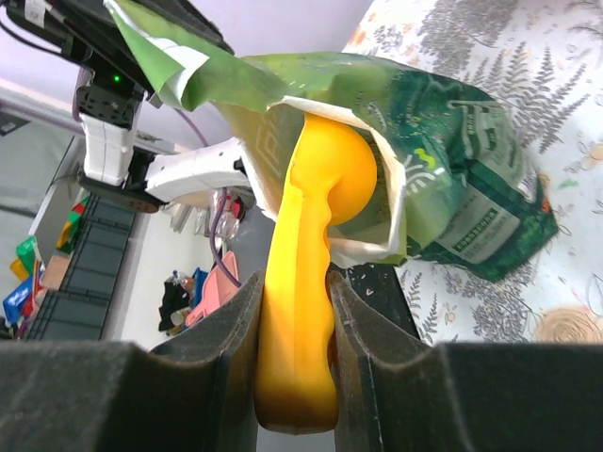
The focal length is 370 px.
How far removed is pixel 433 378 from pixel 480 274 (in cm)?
27.2

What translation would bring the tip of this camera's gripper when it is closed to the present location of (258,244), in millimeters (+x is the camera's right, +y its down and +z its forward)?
(-89, 11, 626)

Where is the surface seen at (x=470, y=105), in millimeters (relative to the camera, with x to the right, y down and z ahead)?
(110, -81, 239)

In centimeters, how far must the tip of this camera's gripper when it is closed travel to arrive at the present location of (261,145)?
8.4

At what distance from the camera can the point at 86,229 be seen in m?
2.550

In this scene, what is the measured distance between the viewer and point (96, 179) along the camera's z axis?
556mm

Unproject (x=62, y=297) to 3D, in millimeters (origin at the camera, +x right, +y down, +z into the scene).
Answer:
(-1425, 399, 2182)

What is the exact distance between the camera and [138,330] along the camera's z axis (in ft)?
7.587

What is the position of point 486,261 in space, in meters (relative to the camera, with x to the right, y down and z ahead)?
(0.134, 0.023, 0.267)

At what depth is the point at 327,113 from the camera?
18.6 centimetres

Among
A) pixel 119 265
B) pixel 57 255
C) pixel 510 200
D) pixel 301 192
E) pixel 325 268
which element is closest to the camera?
pixel 325 268

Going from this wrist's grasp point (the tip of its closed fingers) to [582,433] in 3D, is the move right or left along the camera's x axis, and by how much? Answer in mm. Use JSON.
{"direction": "right", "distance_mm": 24}

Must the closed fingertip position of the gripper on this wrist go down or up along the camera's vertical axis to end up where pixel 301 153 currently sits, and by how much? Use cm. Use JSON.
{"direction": "up", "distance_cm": 5.6}

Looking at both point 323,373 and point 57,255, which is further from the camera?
point 57,255

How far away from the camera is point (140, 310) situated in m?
2.395

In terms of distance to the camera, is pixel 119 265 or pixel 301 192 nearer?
pixel 301 192

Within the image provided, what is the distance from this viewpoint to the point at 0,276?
2.421 meters

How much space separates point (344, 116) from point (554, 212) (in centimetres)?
18.4

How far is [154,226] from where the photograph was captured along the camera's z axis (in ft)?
9.198

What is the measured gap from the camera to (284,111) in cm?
19.7

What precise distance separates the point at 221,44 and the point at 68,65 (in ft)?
2.100

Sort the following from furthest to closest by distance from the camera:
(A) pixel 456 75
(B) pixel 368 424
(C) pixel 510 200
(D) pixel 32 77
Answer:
(D) pixel 32 77
(A) pixel 456 75
(C) pixel 510 200
(B) pixel 368 424

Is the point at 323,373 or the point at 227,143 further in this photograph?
the point at 227,143

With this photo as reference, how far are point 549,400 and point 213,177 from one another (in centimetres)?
52.7

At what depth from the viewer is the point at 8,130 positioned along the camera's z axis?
29.26 inches

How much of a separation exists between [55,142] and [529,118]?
3.780 metres

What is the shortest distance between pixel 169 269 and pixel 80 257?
567 mm
